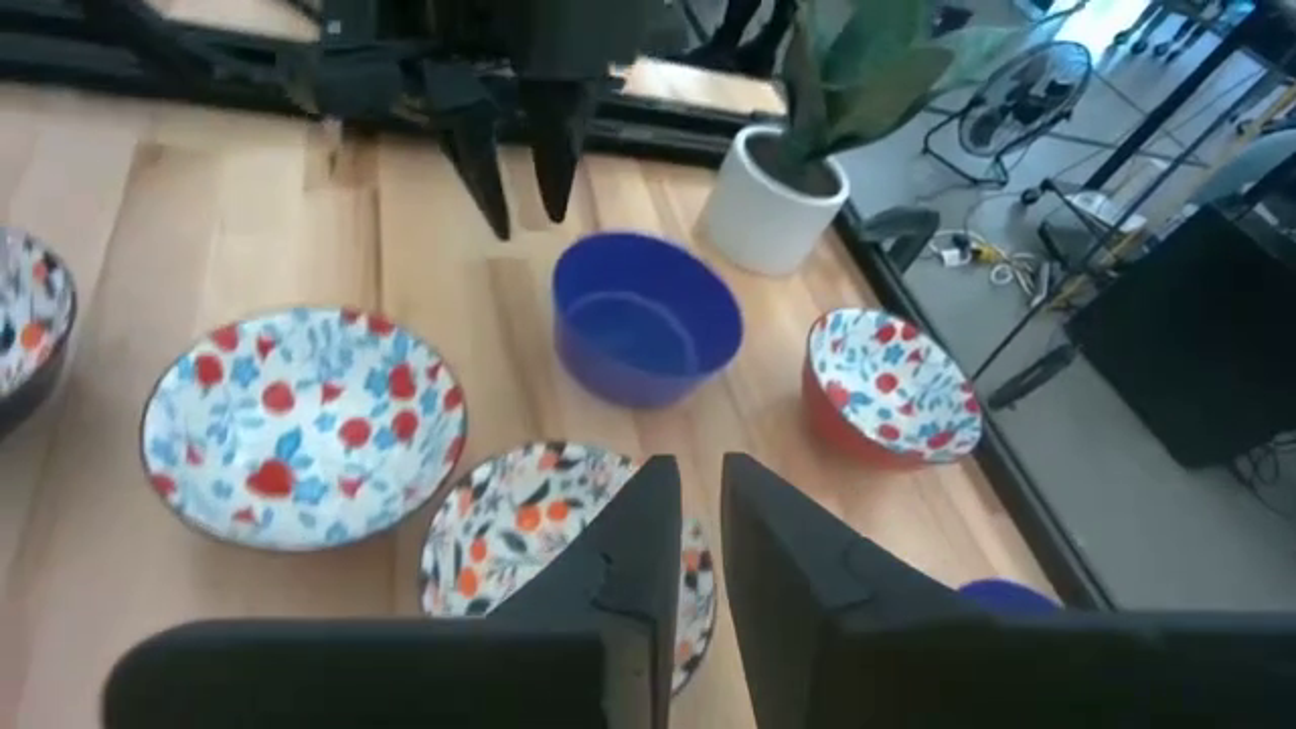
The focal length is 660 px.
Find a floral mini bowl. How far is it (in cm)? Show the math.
Location: (304, 436)
Opposite edges: (303, 308), (303, 549)
Apparent size = 549 - 308 = 241 px
True size ≈ 10.7 cm
Distance = focal length · true size / apparent size = 660 · 10.7 / 241 = 29.3 cm
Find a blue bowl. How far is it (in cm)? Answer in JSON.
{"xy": [651, 316], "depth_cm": 44.5}
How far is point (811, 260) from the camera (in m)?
0.555
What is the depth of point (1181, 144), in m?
3.157
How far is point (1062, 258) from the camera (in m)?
2.584
